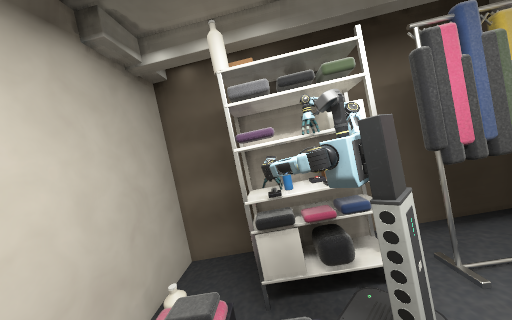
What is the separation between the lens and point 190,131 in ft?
8.137

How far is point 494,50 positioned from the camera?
53.99 inches

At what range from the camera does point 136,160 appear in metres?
1.900

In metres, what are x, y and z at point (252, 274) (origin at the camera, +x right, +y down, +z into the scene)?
(-0.036, 1.178, 2.007)

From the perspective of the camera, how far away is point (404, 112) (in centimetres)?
228.4

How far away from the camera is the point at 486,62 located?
137.8 centimetres

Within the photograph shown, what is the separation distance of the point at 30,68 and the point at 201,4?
1.325 meters

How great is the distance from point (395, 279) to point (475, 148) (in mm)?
1305

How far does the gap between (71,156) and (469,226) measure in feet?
11.905

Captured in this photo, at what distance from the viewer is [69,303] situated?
1.111 meters

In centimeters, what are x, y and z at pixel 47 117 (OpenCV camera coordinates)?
(-127.6, -26.0, 119.4)

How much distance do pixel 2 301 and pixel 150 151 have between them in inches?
58.15

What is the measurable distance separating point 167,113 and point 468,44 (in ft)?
9.418

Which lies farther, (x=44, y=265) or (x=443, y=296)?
(x=443, y=296)

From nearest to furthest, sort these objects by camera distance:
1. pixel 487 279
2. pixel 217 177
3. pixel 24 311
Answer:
1. pixel 24 311
2. pixel 487 279
3. pixel 217 177

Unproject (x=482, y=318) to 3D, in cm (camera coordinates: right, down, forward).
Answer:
(131.7, 92.2, 113.5)

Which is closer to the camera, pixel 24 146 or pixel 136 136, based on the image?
pixel 24 146

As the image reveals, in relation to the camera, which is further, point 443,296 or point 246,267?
point 246,267

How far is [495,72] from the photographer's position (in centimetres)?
137.7

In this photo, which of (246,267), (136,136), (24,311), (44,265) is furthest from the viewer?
(246,267)

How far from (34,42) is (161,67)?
3.249 feet

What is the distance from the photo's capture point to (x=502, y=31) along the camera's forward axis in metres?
1.363

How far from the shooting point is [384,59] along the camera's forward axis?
2275 millimetres
